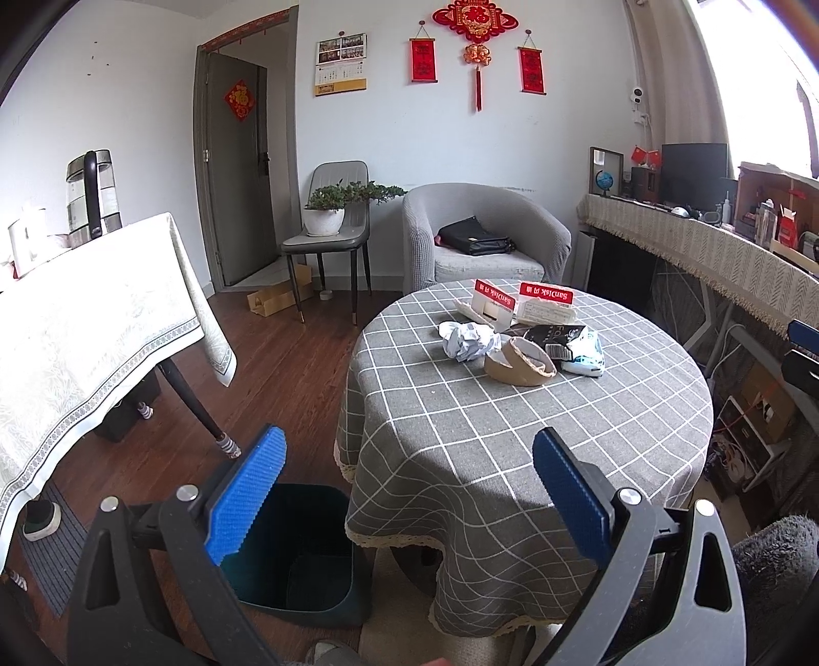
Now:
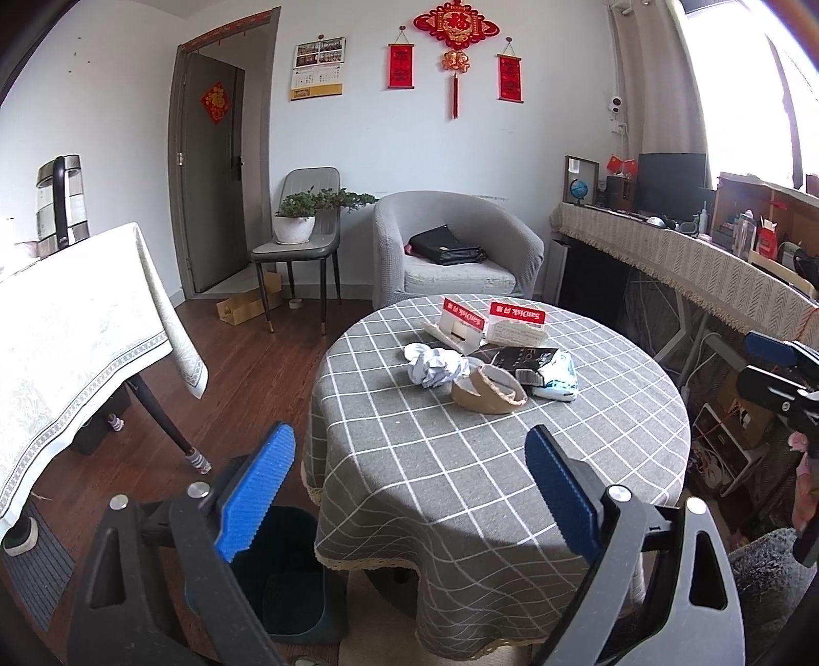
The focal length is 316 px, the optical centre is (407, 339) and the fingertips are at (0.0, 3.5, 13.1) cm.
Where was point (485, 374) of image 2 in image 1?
[517, 346]
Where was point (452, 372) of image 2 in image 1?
[485, 345]
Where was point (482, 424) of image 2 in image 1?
[514, 395]
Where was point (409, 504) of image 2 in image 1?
[444, 467]
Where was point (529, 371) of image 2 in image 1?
[558, 346]
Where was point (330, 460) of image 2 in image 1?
[367, 428]
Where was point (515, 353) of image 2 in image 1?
[545, 330]
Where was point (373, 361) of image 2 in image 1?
[408, 338]
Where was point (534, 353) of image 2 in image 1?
[562, 330]
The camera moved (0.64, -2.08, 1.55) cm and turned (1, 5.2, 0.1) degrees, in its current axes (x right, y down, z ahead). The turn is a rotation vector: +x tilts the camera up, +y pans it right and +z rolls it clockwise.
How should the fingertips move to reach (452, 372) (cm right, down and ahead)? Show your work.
In image 1: (485, 345)
Lens distortion: small
With the camera's turn undone = (485, 345) rotated by (-1, -5.2, -0.1) degrees = (455, 350)
Disparity in y = 350 - 372 = -22 px
Pixels from centre = 350 - 339 = 11 px
Depth = (focal length · move down - pixels from centre · move ahead) / disparity = (316 · (-2.08) - 11 · 1.55) / (-22) = (-657.28 - 17.05) / (-22) = -674.33 / (-22) = 30.7 cm
Right of the camera = (x - centre x) · depth / focal length = (452 - 407) · 30.7 / 316 = 4.4 cm
Down from the camera = (y - centre y) · depth / focal length = (372 - 339) · 30.7 / 316 = 3.2 cm
From the fingertips = (right, down, depth) - fingertips = (4.4, 3.2, 30.7) - (0.0, 3.5, 13.1) = (4.4, -0.3, 17.6) cm
Between the fingers? no
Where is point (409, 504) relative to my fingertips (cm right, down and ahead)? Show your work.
In image 1: (444, 467)
Lens distortion: too large to triangulate
Depth ≈ 20.9 cm
Right of the camera ≈ 0.2 cm
Down from the camera ≈ 12.1 cm
From the fingertips = (right, down, depth) - fingertips = (0.2, 12.1, 20.9) - (0.0, 3.5, 13.1) = (0.2, 8.6, 7.8) cm
Between the fingers? no
